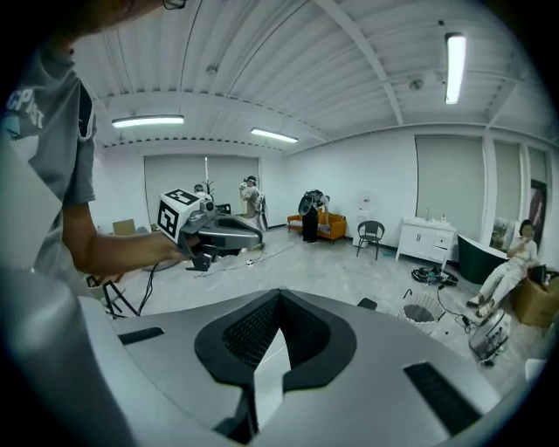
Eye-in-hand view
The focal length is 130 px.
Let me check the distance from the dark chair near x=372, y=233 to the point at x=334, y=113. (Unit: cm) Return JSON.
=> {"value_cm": 261.0}
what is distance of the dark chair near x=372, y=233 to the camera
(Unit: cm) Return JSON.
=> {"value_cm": 250.3}
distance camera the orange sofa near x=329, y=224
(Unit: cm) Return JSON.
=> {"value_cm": 327.8}
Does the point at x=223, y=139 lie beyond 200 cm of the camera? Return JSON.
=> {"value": true}
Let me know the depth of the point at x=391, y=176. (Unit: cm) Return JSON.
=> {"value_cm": 225.1}
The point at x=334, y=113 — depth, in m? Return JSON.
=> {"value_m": 2.070}
